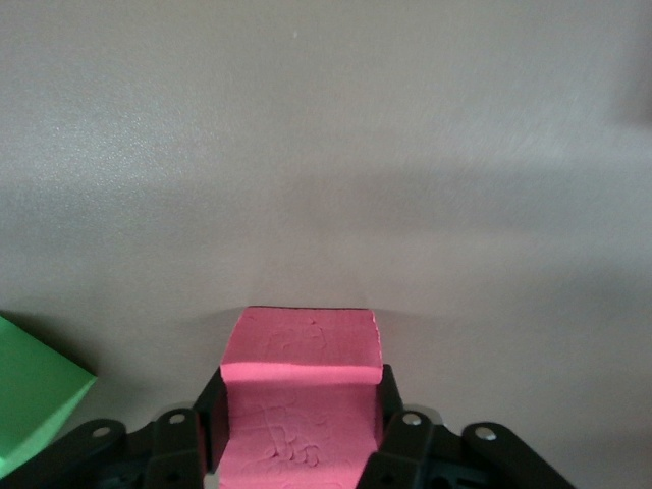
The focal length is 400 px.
1. how far away is the reddish-pink block near (301,401) from point (168,59)
The real-world distance between point (168,59) and the reddish-pink block near (301,401) is approximately 15.4 centimeters.
2. how far away is point (65,69) from point (36,164)
The real-world distance between point (36,164) and point (65,69) is approximately 4.5 centimeters.
3. how far away is point (89,159) from point (512,436)
The real-world distance between point (512,436) and point (89,159) is approximately 19.8 centimeters.
4. how far away is point (617,282) from point (171,119)
The real-world distance between point (171,119) and point (617,282) is approximately 22.9 centimeters.
5. Please compare point (168,59) and the reddish-pink block near (301,401) and say which is nearer to the camera.
Comparing how far point (168,59) and the reddish-pink block near (301,401) are from the camera, the nearer is the reddish-pink block near (301,401).
6. How much distance separates the camera from point (89,159)?
Along the camera's viewing axis, point (89,159) is 17.9 centimeters out.
